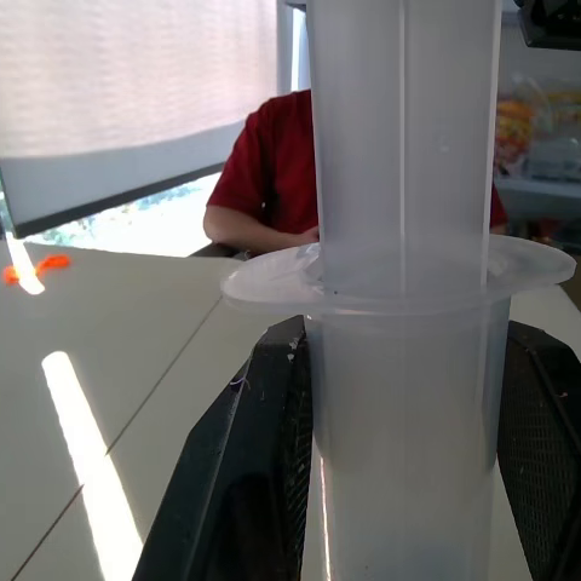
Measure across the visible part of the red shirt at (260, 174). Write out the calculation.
Actual span ~ 23.7 cm
Edges: (257, 110), (263, 223)
Apparent span = sqrt((263 - 257)**2 + (223 - 110)**2) = 113 px
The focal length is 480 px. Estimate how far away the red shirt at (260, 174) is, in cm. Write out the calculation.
Distance from the camera = focal length * actual span / apparent span = 480 * 23.7 / 113 = 100.7 cm
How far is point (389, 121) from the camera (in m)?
0.074
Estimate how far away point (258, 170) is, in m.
1.015
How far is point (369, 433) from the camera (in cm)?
8.6
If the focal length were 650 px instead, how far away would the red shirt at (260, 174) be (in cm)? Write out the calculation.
Distance from the camera = focal length * actual span / apparent span = 650 * 23.7 / 113 = 136.3 cm
